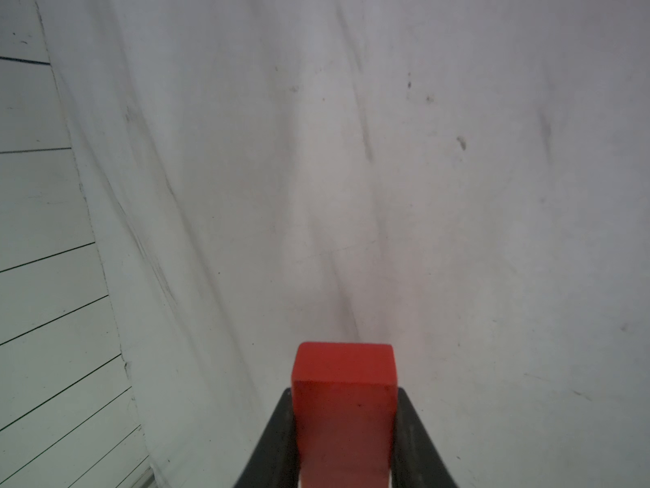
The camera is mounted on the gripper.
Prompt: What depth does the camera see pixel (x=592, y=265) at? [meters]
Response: It's roughly 0.074 metres from the lens.

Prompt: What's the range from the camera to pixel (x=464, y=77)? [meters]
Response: Maybe 0.074 metres.

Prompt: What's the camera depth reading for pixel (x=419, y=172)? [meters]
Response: Around 0.087 metres.

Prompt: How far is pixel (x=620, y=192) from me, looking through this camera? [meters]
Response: Close to 0.066 metres.

